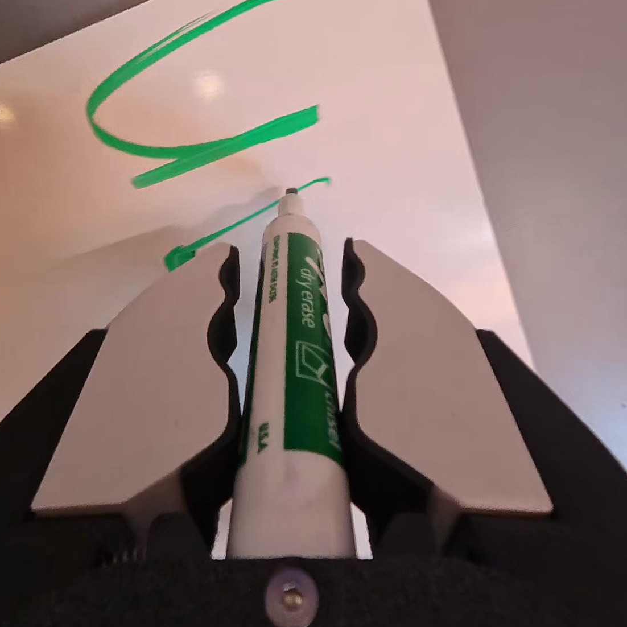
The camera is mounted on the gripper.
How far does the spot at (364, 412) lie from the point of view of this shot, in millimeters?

approx. 78 mm

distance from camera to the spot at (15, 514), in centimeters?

approx. 6.2 cm

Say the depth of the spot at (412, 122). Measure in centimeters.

approx. 15.7 cm

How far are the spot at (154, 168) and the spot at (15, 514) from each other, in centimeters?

approx. 12.6 cm

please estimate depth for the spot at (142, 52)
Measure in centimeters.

approx. 14.8 cm

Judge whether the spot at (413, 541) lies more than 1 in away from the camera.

yes

